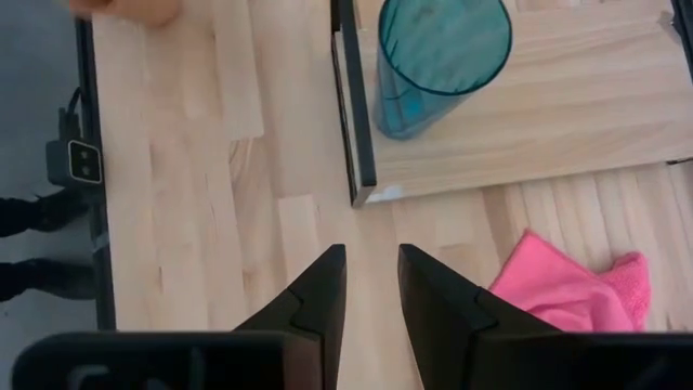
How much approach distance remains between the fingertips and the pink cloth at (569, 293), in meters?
0.239 meters
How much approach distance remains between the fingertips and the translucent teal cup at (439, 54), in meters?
0.247 meters
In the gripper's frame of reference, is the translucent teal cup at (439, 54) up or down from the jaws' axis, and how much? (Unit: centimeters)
6.6 centimeters up
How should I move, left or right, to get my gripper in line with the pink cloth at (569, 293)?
right
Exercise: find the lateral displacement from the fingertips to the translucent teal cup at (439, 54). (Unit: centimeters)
7.4 centimeters to the right
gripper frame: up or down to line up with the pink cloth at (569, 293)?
down
